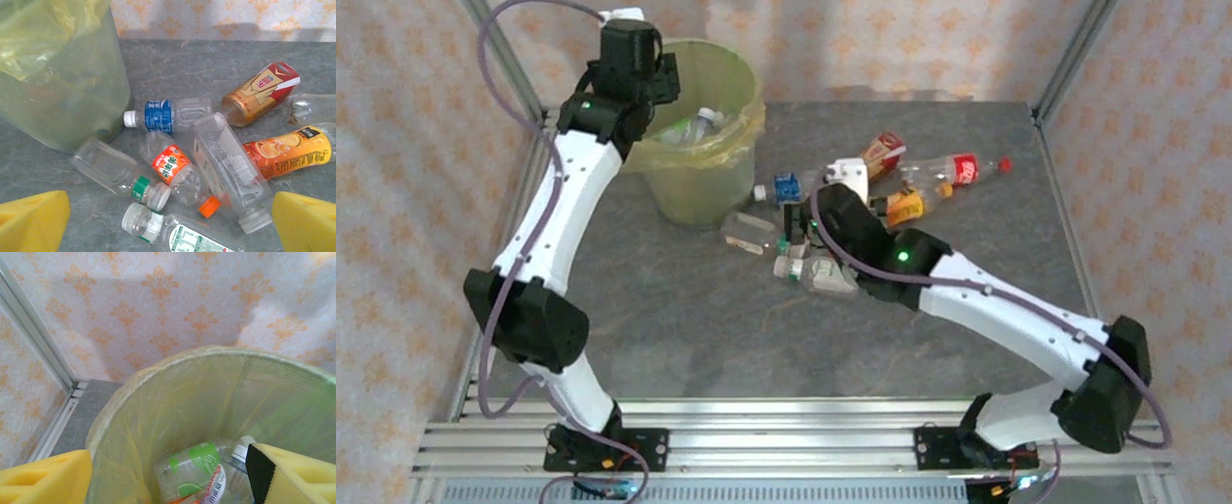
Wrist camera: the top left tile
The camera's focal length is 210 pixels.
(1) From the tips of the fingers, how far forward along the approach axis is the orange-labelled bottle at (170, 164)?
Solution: Roughly 7.1 inches.
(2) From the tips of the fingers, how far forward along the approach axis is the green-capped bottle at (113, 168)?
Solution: Roughly 7.3 inches.
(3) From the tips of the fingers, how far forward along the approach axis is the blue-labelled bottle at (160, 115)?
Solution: Roughly 10.1 inches.
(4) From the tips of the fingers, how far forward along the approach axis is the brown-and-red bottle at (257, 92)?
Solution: Roughly 10.9 inches.
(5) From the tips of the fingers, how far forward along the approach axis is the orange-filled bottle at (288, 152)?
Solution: Roughly 7.1 inches.
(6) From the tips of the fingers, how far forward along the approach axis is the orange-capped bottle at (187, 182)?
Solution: Roughly 6.3 inches.
